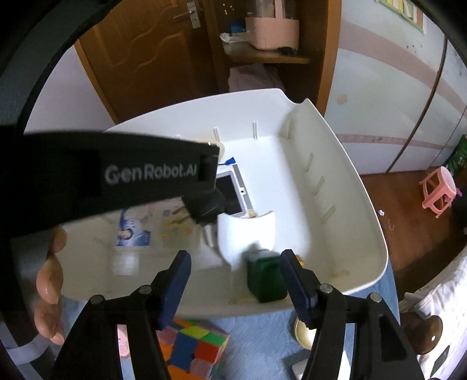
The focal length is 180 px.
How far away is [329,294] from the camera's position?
0.221ft

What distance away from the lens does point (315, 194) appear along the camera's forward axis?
205 millimetres

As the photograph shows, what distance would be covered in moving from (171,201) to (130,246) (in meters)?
0.07

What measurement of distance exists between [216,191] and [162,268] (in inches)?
4.36

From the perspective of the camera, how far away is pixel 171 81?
0.89m

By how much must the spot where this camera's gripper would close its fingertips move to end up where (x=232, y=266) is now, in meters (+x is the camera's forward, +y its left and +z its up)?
(0.030, 0.004, -0.018)

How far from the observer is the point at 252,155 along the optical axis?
0.825ft

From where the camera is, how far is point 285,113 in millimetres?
227

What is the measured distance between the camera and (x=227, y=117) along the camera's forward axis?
0.23 m

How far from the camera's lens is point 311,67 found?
1.449ft

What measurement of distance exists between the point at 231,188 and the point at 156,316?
0.502 feet

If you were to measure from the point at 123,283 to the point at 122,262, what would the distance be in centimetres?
2.8

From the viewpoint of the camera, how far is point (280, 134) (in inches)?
10.18

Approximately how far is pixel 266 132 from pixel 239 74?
0.77 meters

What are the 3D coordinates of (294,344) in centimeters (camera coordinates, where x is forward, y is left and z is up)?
(13.5, -5.9, -14.0)

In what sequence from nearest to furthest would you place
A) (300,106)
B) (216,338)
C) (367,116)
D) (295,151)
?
(216,338)
(300,106)
(295,151)
(367,116)

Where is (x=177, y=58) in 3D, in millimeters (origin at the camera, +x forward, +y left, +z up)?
(751, 344, 871)

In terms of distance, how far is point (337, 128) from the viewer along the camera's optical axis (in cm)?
63.8

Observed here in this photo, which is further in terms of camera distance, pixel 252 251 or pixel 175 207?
pixel 175 207

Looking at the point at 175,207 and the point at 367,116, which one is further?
the point at 367,116

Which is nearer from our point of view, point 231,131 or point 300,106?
point 300,106

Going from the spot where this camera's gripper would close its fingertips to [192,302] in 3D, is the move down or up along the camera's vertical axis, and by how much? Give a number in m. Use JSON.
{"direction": "down", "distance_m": 0.064}

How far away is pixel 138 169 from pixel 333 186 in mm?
176

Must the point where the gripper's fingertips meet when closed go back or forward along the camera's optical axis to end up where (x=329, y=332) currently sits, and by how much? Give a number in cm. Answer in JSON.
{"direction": "back", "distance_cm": 8.2}

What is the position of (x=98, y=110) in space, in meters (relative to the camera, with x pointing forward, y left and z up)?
(0.832, 0.944, 0.660)

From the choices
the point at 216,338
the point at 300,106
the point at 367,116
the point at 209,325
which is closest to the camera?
the point at 216,338

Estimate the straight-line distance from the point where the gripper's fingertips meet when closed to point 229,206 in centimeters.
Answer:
7.0
